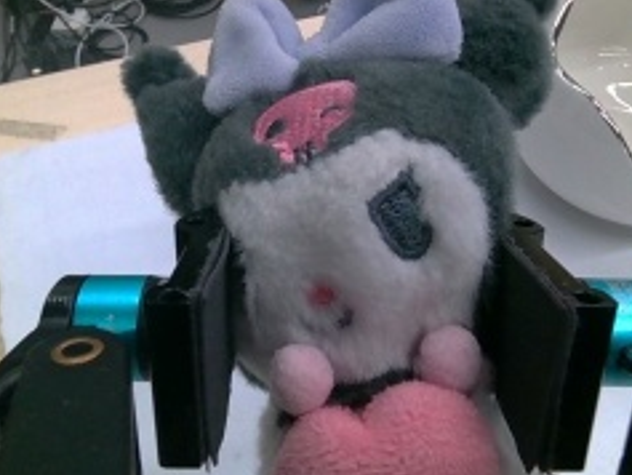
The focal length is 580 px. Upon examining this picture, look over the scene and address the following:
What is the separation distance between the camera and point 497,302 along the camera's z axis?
0.089m

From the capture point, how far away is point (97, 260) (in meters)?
0.280

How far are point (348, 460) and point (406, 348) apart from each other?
19 mm

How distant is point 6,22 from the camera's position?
1.295 m

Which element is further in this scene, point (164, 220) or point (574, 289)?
point (164, 220)

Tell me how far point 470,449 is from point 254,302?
3.6cm

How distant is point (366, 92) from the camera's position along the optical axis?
0.084 m

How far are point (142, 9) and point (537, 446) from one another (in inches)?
58.56

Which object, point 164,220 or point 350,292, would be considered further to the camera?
point 164,220

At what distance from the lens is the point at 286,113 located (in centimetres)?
8.7

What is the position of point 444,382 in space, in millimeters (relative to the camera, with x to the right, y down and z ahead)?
(18, 21, 83)

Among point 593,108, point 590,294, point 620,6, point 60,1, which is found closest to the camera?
point 590,294

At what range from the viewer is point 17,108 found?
35.4cm

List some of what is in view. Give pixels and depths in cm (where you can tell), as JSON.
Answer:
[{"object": "pink heart", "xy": [385, 465], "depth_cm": 7.3}, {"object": "small plush toy", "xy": [358, 236], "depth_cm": 8.0}, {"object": "lavender bow", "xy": [337, 30]}]

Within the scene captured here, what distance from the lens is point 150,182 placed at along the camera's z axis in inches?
12.03

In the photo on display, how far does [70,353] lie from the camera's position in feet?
0.224

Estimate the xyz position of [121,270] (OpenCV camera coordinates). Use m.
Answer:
(-0.095, 0.016, 0.278)
